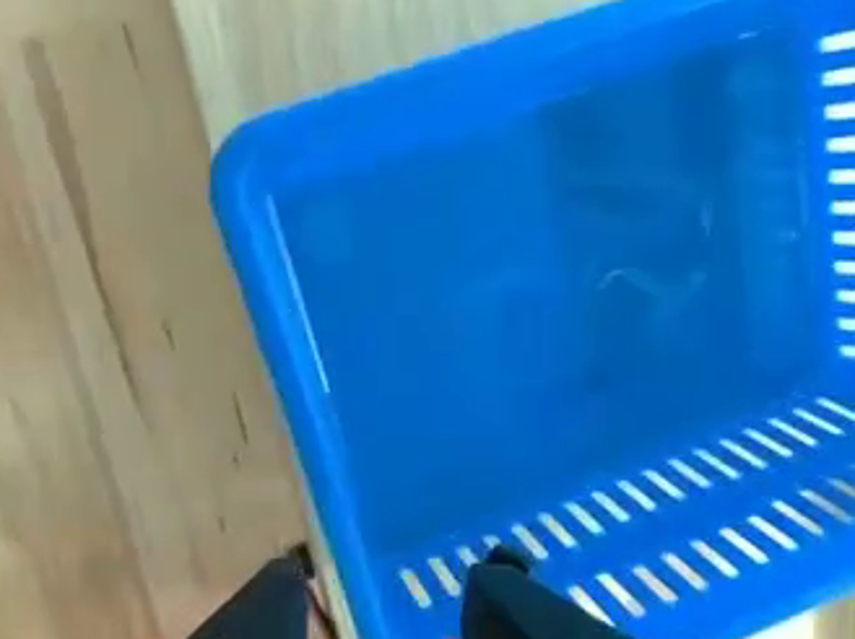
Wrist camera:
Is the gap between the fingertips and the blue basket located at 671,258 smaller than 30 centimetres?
Yes
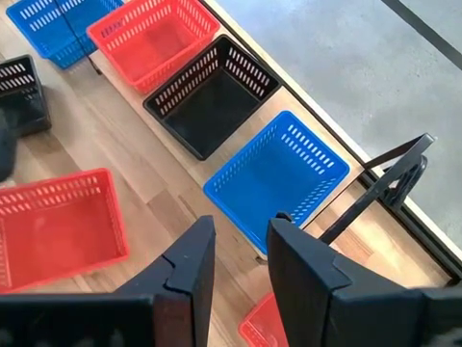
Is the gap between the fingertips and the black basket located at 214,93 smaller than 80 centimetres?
Yes
